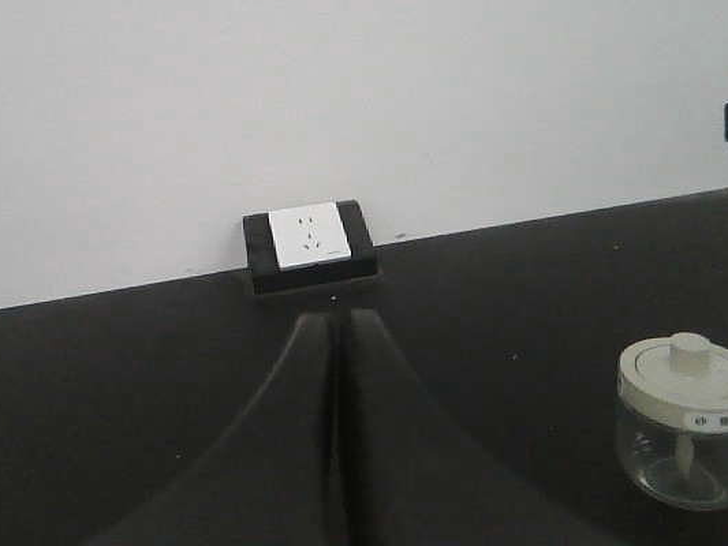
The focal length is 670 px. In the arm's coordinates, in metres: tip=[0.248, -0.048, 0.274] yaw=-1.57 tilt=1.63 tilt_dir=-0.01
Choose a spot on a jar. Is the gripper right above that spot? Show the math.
Jar: at (689, 412)
Going straight down, the gripper lands: below the picture
Error right in the picture ~ 0.183 m
Error up in the picture ~ 0.211 m
Picture right, in the arm's axes = (cos(yaw), sin(yaw)) = (cos(-1.57), sin(-1.57)) = (0.001, -1.000)
Picture up, in the arm's axes = (-sin(yaw), cos(yaw)) = (1.000, 0.001)
Move = error right * picture right + error up * picture up = 0.183 * (0.001, -1.000) + 0.211 * (1.000, 0.001) = (0.211, -0.183) m
Target = tip + move = (0.248, -0.048) + (0.211, -0.183) = (0.459, -0.231) m
Distance to move = sqrt(0.211**2 + (-0.183)**2) = 0.279 m
Lined up (within 0.02 m)? 0.279 >= 0.02, so no
